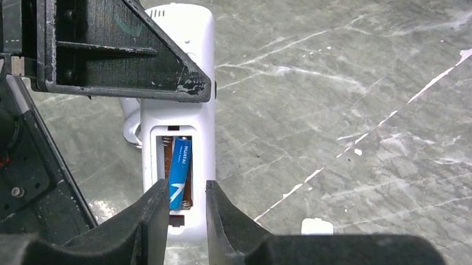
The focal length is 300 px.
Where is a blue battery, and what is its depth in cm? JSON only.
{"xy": [182, 144], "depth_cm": 17.0}
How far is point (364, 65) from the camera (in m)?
0.322
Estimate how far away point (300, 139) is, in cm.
30.4
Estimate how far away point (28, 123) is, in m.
0.363
